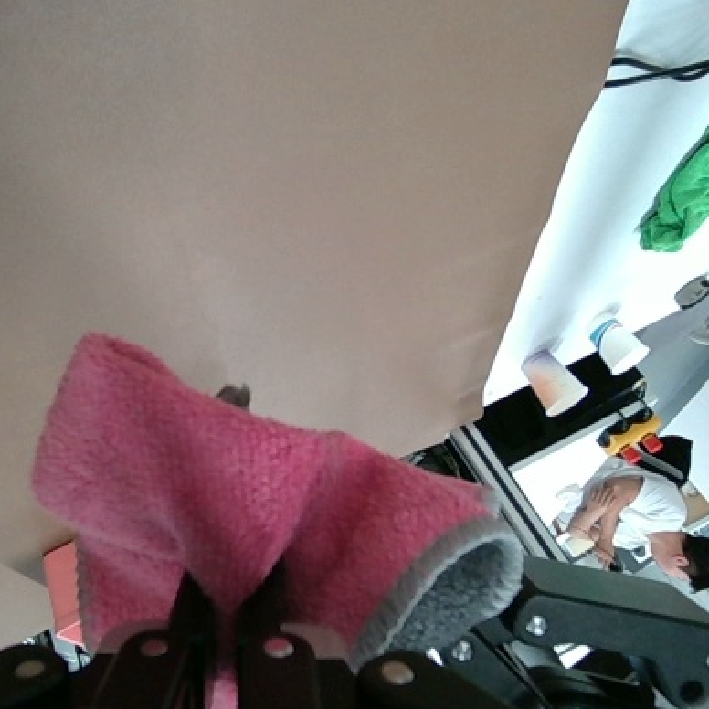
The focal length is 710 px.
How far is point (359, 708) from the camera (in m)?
0.11
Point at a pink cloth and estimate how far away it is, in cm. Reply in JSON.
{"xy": [236, 501], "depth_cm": 13.7}
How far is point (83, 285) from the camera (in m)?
0.53
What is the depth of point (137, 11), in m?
0.38
